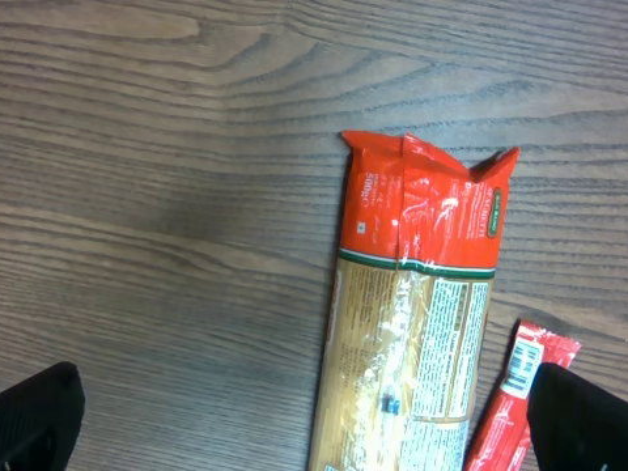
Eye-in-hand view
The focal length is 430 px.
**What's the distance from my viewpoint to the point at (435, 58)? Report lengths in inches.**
About 9.3 in from the camera.

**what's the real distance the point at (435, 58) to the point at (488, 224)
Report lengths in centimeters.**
About 9.7 cm.

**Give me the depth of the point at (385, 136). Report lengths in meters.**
Depth: 0.237 m.

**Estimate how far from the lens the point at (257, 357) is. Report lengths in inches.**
I'd say 10.0 in.

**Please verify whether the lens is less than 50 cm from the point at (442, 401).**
Yes

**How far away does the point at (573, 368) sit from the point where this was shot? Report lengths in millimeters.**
It's about 257 mm away.

